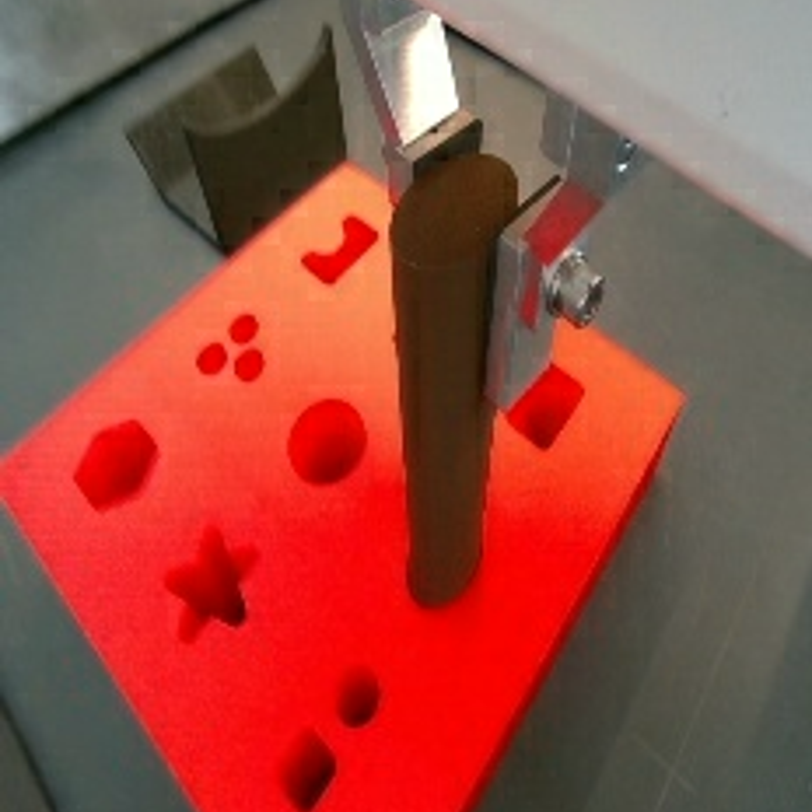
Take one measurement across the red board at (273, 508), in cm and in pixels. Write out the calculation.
Real span ≈ 23.5 cm
Opposite edges: (89, 382), (533, 686)
Span in pixels = √((533 - 89)² + (686 - 382)²) = 538 px
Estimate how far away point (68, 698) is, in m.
0.250
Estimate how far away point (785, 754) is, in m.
0.235
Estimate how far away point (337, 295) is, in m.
0.293
